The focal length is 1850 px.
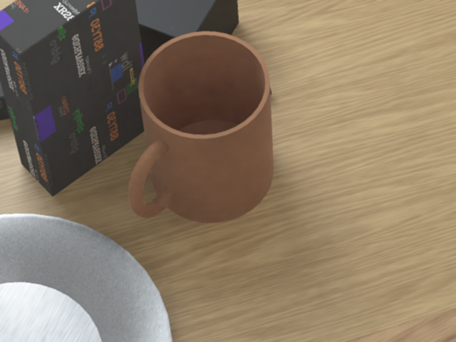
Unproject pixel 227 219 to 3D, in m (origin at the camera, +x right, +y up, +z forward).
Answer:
(0.000, -0.034, 1.285)

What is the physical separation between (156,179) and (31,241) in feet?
0.31

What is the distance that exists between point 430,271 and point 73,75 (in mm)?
276

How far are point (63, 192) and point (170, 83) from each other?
0.11m

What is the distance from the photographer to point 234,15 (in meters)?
1.36

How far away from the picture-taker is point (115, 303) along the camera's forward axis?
1.24 m

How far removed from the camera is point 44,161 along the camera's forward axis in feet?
4.15

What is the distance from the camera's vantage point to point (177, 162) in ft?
4.03

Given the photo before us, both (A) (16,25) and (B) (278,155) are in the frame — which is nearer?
(A) (16,25)

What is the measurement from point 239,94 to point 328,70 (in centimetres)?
9.2

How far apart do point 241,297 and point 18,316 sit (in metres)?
0.15

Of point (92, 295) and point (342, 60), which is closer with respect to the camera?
point (92, 295)

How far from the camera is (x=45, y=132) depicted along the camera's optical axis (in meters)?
1.24

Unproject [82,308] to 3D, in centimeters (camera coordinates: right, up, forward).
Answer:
(-9.8, -9.3, 125.0)

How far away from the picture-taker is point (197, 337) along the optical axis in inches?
48.75

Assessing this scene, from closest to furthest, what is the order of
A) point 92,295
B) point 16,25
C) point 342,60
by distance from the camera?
1. point 16,25
2. point 92,295
3. point 342,60

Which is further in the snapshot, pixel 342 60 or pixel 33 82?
pixel 342 60

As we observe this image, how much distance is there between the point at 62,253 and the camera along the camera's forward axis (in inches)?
49.77

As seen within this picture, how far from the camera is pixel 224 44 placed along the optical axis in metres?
1.25

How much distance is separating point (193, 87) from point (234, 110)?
0.125 feet

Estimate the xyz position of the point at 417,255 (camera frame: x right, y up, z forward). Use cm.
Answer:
(12.9, -5.8, 126.5)

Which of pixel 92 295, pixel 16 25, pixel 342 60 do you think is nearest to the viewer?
pixel 16 25

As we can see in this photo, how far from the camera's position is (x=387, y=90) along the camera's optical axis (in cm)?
134.0
